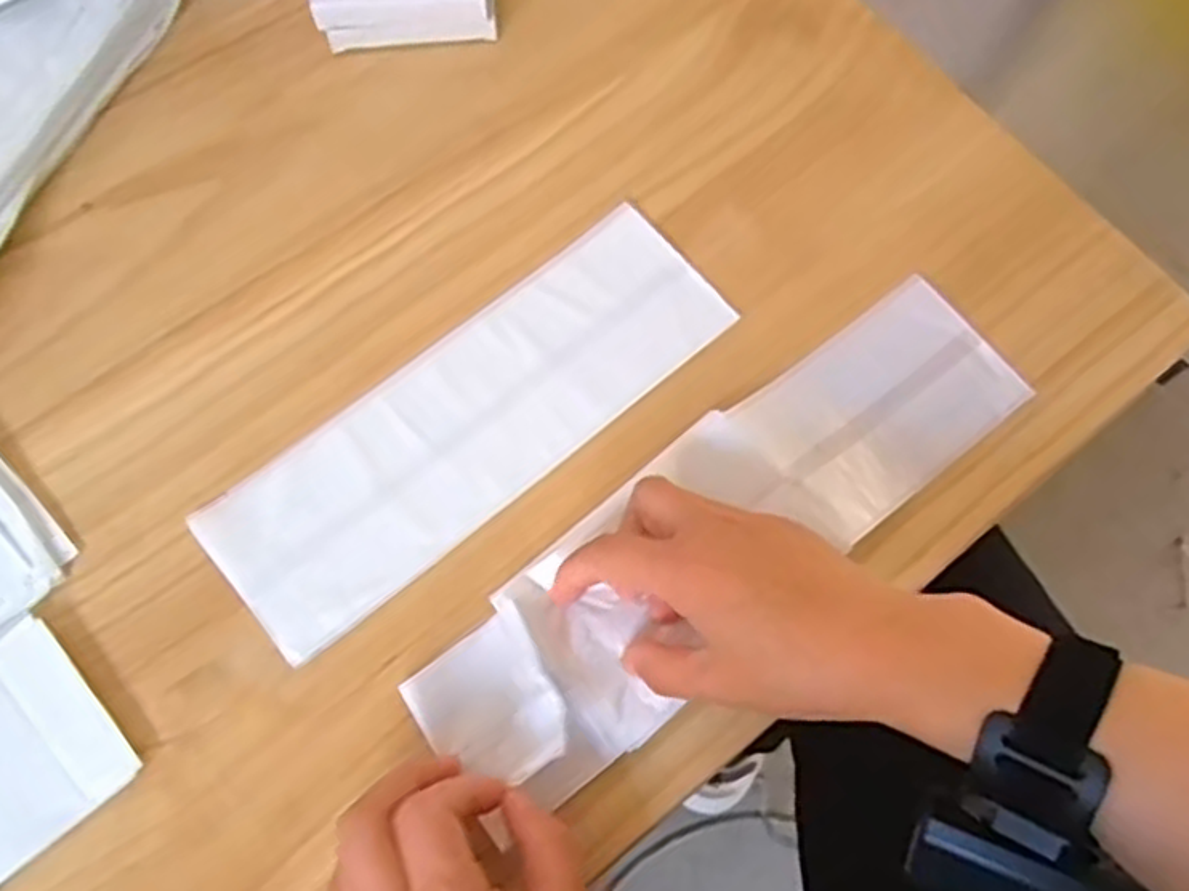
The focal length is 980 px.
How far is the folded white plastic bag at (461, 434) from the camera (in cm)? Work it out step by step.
Edge pixels: (241, 598), (690, 264)
Actual span: about 25.2 cm
Span in pixels = sqrt((690 - 241)^2 + (598 - 264)^2) = 560 px
Distance = focal length * actual span / span in pixels = 980 * 25.2 / 560 = 44.1 cm
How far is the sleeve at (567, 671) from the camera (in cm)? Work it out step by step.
Edge pixels: (462, 764), (959, 319)
Actual span: about 28.4 cm
Span in pixels = sqrt((959 - 462)^2 + (764 - 319)^2) = 667 px
Distance = focal length * actual span / span in pixels = 980 * 28.4 / 667 = 41.7 cm
